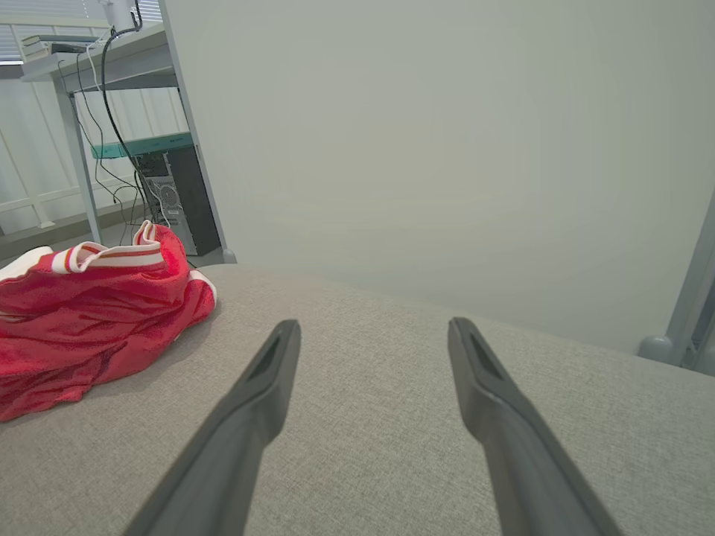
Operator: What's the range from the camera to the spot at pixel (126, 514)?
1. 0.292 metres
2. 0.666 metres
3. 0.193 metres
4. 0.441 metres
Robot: 3
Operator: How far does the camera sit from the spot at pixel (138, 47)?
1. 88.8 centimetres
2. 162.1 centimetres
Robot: 1
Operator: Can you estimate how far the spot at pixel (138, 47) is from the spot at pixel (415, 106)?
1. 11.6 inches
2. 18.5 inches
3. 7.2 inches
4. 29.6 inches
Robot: 4
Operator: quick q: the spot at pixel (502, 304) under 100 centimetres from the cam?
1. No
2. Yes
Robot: 2
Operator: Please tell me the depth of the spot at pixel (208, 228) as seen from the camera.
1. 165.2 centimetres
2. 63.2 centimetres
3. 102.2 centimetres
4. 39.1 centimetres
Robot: 1
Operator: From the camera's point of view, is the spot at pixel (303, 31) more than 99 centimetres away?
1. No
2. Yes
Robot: 1
